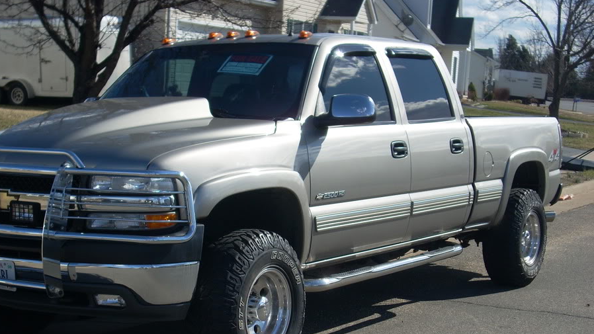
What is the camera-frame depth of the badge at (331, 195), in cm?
618.1
